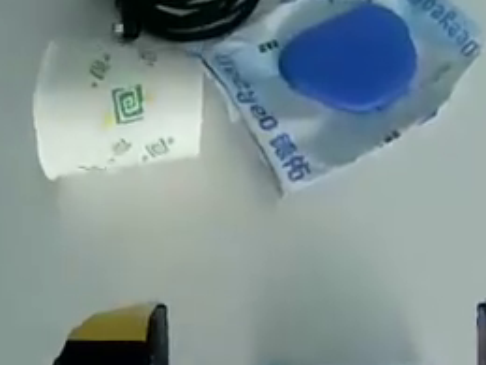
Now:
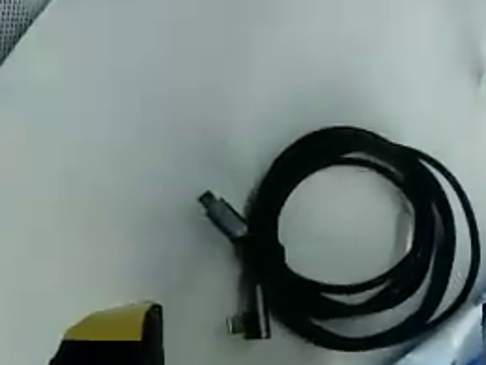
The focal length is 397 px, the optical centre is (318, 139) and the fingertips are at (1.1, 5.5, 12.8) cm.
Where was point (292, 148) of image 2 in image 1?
out of view
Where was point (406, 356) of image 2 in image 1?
[232, 33]
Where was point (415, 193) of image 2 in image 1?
out of view
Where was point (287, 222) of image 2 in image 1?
out of view
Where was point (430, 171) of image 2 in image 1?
out of view
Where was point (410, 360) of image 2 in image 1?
[236, 35]
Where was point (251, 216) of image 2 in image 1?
out of view
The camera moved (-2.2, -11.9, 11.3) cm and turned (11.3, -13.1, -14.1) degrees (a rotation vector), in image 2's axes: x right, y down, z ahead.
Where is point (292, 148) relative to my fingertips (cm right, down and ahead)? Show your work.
Same point in image 1: out of view, so can't triangulate
Depth ≈ 19.5 cm
Right of the camera = (x − centre x) × depth ÷ focal length = (292 − 318) × 19.5 ÷ 397 = -1.3 cm
Down from the camera = (y − centre y) × depth ÷ focal length = (148 − 139) × 19.5 ÷ 397 = 0.4 cm
From the fingertips = (right, down, depth) − fingertips = (-1.3, 0.4, 19.5) − (1.1, 5.5, 12.8) = (-2.4, -5.1, 6.7) cm
If I closed now, would that point be between the fingertips? no
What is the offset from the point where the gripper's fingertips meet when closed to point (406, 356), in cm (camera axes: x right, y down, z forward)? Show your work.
Same point in image 1: (232, 33)
Lens distortion: too large to triangulate
Depth ≈ 15.6 cm
Right of the camera ≈ 3.9 cm
Down from the camera ≈ 9.7 cm
From the fingertips = (right, down, depth) − fingertips = (3.9, 9.7, 15.6) − (1.1, 5.5, 12.8) = (2.8, 4.2, 2.8) cm
If I closed now, would that point be between the fingertips? no
